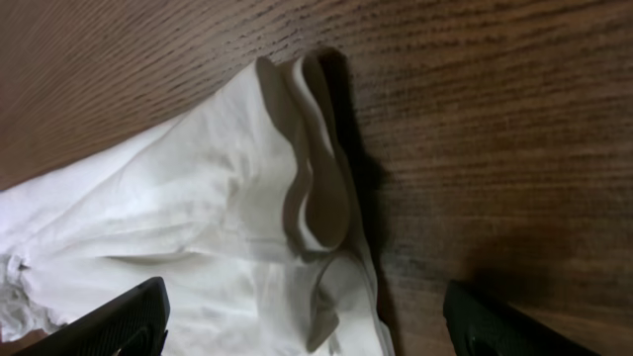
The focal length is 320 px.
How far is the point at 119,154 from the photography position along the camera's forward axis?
175 mm

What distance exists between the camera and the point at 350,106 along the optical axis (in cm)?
9.8

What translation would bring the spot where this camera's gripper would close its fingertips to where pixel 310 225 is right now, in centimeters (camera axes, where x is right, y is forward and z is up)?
(-0.1, -0.2, 2.1)

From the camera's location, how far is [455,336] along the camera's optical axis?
0.09 metres

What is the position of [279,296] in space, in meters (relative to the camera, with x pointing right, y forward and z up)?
(-0.011, 0.100, -0.037)

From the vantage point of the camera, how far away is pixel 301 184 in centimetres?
9.3

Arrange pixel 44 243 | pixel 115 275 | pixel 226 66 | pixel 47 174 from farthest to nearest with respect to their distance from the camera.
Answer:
pixel 44 243
pixel 47 174
pixel 115 275
pixel 226 66

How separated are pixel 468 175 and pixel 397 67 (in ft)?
0.12

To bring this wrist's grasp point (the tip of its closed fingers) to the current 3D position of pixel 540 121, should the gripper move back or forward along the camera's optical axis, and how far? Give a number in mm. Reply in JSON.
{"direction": "back", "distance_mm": 20}

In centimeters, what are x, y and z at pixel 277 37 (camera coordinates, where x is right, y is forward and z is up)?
(-1.2, 10.3, 4.5)

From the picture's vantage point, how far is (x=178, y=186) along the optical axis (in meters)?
0.14

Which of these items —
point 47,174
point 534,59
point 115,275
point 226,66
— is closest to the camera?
point 534,59

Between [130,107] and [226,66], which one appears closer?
[226,66]

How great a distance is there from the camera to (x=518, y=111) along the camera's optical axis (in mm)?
76

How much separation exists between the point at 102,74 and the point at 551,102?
0.19 metres

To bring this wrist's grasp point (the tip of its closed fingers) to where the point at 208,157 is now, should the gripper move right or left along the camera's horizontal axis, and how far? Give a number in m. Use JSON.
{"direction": "left", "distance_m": 0.041}

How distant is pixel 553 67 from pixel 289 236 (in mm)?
75

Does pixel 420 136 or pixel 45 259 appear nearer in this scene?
pixel 420 136

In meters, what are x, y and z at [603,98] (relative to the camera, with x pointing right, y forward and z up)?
(0.062, 0.068, 0.017)

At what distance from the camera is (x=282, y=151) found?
0.09 metres

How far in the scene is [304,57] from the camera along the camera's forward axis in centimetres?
9.1

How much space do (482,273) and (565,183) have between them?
3.5 cm

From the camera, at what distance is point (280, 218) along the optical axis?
0.09 m

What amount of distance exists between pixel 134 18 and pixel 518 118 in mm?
149

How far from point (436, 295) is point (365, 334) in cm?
3.3

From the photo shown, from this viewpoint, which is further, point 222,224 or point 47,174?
point 47,174

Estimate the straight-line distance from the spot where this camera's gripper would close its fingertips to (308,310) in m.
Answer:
0.008
